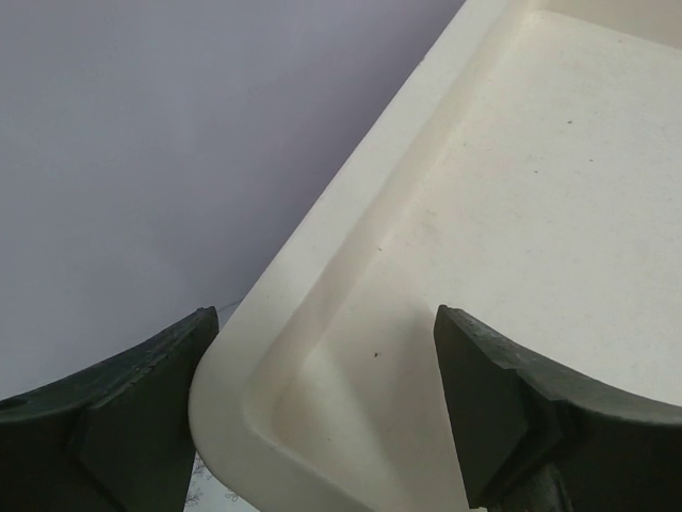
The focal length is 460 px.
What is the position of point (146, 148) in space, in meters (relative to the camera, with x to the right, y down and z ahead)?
(-0.106, -0.058, 0.248)

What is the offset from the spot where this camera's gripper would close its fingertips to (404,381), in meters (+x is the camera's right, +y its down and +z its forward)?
(0.024, 0.021, 0.002)

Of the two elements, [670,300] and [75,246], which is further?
[75,246]

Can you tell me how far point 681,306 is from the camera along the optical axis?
0.539 feet

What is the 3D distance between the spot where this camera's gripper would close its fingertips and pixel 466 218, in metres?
0.069

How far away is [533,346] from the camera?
0.157 m

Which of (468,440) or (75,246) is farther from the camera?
(75,246)

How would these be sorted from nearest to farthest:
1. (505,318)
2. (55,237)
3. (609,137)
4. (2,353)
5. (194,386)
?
(194,386) < (505,318) < (609,137) < (55,237) < (2,353)

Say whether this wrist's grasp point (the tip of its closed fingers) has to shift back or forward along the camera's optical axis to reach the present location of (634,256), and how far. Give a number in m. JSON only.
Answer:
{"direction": "forward", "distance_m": 0.024}

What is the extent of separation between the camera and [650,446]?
0.160 ft

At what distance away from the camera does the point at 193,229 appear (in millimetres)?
324

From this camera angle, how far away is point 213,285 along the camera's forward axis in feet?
1.299

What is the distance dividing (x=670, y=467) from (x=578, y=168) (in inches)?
6.55

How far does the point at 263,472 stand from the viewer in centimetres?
10.7

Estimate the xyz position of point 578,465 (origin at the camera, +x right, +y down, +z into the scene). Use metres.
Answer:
(0.033, 0.029, 0.063)

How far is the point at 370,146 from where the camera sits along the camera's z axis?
149 millimetres

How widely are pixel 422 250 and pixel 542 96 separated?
9.9cm

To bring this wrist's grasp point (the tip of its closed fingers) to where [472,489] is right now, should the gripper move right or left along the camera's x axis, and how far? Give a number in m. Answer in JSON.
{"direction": "right", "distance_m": 0.035}

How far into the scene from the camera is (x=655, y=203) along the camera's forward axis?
0.600 ft

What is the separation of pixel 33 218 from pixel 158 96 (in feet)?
0.326

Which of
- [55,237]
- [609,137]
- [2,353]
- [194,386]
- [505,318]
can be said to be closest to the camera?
[194,386]

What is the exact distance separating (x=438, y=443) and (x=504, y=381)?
0.203 ft

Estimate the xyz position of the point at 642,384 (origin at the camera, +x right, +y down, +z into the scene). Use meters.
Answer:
(0.101, 0.043, 0.152)

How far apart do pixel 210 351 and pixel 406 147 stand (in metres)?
0.088

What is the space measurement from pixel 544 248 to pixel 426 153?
58mm

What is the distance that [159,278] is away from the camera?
1.147 ft

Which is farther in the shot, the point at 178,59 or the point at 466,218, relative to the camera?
the point at 178,59
